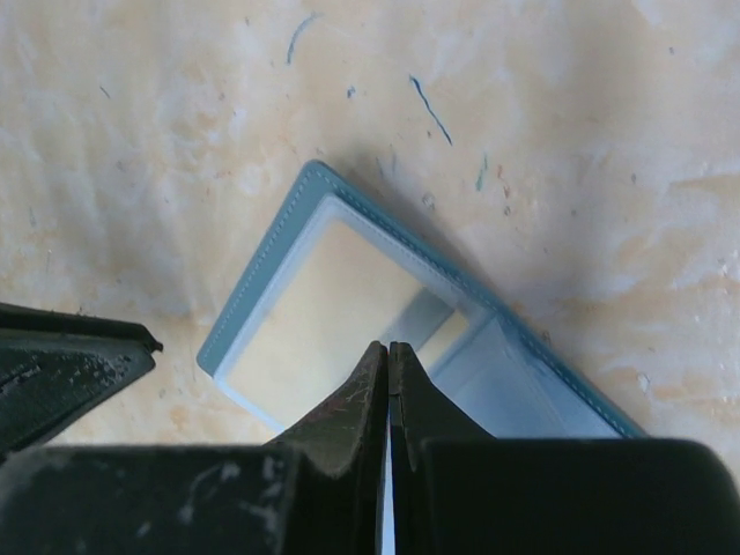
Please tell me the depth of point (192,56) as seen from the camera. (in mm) 197 mm
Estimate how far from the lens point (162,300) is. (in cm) 23.6 cm
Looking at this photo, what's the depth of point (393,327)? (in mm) 162 mm
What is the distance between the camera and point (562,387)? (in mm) 150 mm
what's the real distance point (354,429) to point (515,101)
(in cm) 10.6 cm
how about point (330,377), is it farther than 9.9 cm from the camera yes
